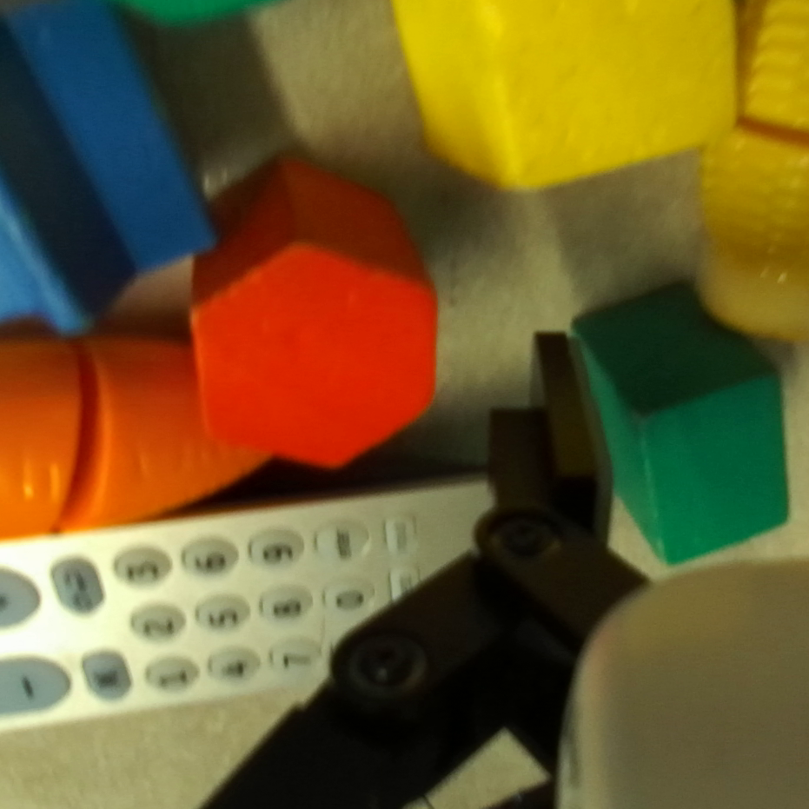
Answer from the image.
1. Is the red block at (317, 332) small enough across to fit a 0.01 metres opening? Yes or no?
no
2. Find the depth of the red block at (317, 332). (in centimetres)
13.6 centimetres
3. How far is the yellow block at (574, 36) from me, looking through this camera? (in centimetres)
13.5 centimetres
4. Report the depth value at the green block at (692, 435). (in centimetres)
16.7 centimetres
